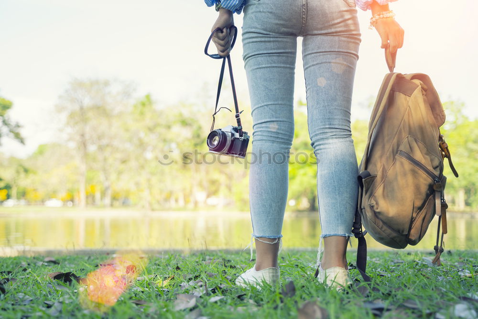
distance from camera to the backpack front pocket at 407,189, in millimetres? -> ~1621 millimetres
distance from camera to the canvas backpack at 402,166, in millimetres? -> ~1637 millimetres
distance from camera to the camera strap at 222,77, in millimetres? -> ~1915 millimetres
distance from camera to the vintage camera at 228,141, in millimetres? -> ~1816 millimetres
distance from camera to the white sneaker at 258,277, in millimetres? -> ~1642 millimetres
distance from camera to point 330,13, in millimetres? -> ~1733 millimetres
